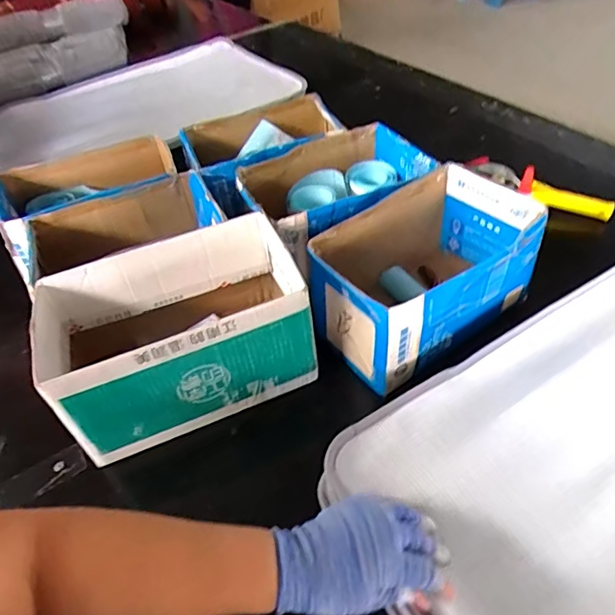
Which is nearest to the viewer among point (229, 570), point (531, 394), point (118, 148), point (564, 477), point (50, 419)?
point (229, 570)

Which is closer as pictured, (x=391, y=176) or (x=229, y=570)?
(x=229, y=570)

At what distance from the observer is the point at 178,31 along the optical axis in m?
2.070

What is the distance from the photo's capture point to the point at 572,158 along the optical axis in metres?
1.001

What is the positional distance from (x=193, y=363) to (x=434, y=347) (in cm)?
30.2

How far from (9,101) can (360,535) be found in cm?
172.0

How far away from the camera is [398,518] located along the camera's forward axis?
43.5 cm

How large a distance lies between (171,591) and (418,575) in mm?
194

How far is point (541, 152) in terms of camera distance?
1022 mm

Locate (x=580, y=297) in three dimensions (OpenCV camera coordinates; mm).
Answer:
(359, -13, 653)

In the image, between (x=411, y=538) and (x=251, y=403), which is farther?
(x=251, y=403)

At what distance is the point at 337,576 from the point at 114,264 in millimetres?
452

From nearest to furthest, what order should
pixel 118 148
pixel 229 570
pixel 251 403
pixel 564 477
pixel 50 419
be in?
1. pixel 229 570
2. pixel 564 477
3. pixel 251 403
4. pixel 50 419
5. pixel 118 148

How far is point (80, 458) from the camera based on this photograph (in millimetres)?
618

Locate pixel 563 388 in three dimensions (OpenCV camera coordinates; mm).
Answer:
(296, 94, 574)

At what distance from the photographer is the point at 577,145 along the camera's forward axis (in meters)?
1.019

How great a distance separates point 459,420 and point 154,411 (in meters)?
0.349

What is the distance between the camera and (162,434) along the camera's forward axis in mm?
613

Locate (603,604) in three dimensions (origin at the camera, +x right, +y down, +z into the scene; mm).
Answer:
(248, 249, 416)

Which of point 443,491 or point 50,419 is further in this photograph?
point 50,419

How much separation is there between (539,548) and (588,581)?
43 mm

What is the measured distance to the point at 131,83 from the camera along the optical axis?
1.427m

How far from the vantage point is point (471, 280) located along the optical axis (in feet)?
1.877
